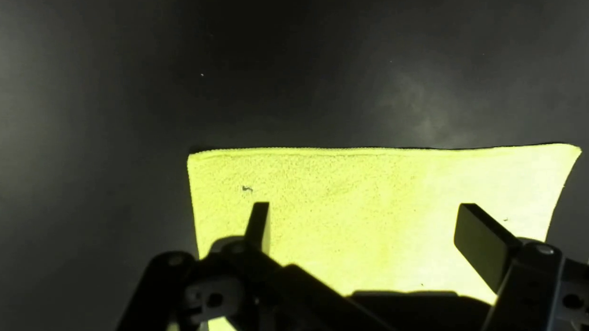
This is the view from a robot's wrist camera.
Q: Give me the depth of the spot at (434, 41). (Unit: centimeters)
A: 27.0 centimeters.
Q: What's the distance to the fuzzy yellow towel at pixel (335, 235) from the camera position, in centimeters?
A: 32.4 centimeters.
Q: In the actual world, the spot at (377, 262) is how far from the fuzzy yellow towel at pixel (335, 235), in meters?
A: 0.058 meters.
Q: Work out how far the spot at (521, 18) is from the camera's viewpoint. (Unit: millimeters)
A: 272 millimeters.
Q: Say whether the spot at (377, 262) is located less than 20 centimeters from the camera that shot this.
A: No.
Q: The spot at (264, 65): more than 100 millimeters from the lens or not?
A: Yes.
